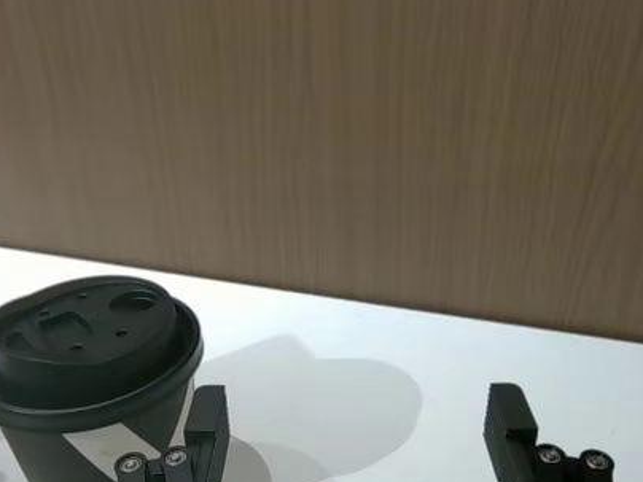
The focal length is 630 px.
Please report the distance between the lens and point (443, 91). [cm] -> 38.1 cm.
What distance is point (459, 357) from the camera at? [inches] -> 15.5 in.
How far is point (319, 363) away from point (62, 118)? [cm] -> 27.6 cm.
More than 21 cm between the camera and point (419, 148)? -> Yes.
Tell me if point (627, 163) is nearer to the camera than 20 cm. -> No.
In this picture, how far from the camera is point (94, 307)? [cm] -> 25.6 cm.
